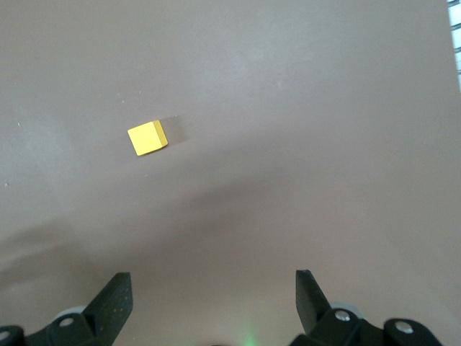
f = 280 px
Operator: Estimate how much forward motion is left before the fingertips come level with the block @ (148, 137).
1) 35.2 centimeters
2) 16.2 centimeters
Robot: 1
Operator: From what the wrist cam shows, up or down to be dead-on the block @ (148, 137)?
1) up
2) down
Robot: 1
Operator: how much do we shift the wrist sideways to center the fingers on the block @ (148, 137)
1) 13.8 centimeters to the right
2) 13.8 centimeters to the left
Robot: 2
